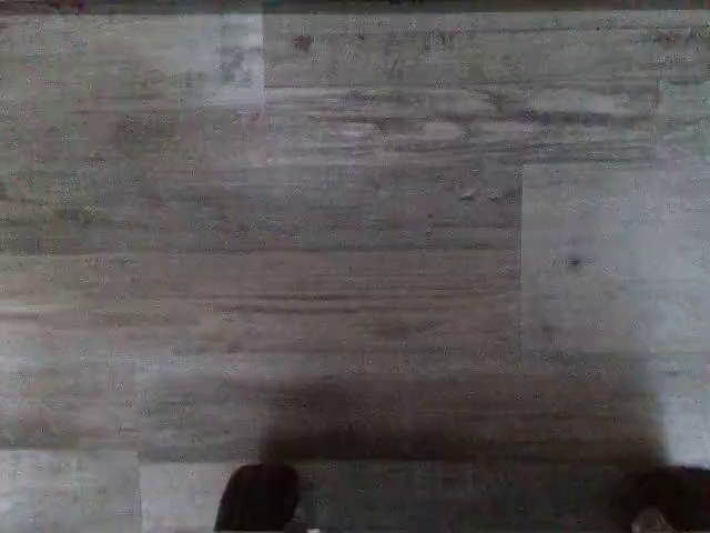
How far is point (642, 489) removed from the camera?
0.637 m

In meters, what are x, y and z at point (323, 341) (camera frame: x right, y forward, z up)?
(-0.041, 0.671, -0.063)

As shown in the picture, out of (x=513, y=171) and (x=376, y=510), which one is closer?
(x=513, y=171)

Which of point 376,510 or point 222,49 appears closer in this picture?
point 222,49

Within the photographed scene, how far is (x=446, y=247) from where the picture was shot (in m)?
0.656

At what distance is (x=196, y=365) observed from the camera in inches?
26.71

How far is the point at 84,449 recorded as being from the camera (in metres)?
0.692

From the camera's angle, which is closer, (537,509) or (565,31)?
(565,31)

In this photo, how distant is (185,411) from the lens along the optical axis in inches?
26.93

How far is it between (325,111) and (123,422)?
37.4 centimetres

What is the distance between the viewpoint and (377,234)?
65.7 cm

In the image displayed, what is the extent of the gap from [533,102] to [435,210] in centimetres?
13.6

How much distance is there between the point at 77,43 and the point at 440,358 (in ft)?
1.533

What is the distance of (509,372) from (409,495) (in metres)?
0.162

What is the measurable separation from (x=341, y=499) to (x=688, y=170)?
1.538 feet

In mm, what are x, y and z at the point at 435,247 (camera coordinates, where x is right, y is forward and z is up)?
(70, 656, 31)

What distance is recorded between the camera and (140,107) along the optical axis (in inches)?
25.71

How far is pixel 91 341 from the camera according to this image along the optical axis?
680mm

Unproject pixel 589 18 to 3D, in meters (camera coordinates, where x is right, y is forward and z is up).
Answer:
(0.210, 0.629, 0.243)

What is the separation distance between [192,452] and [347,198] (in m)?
0.304

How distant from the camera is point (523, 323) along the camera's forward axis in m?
0.661
